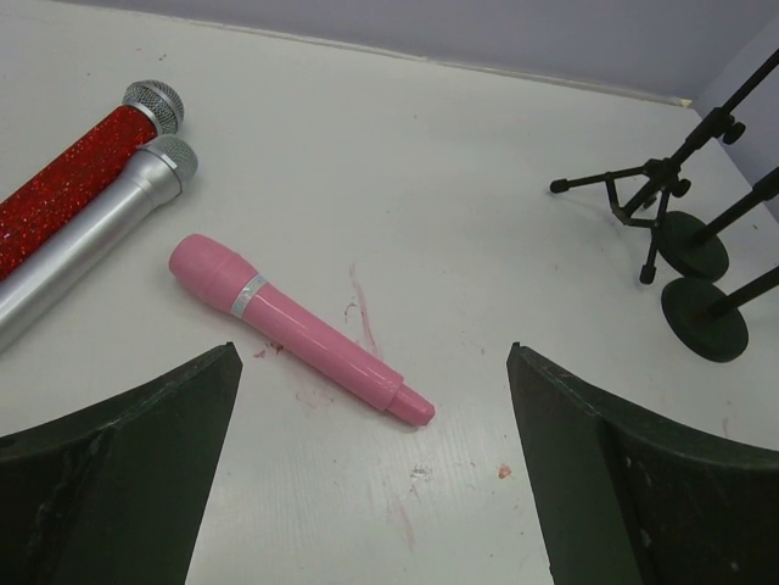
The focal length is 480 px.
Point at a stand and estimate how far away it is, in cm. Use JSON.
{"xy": [704, 317], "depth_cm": 54.4}
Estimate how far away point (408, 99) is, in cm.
60.9
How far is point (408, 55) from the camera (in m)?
0.66
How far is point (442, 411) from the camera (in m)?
0.40
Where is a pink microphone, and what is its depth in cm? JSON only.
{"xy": [207, 267], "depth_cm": 35.7}
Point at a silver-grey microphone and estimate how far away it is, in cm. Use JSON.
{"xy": [155, 176], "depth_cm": 38.3}
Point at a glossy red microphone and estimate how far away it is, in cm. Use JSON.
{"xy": [46, 201], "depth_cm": 34.4}
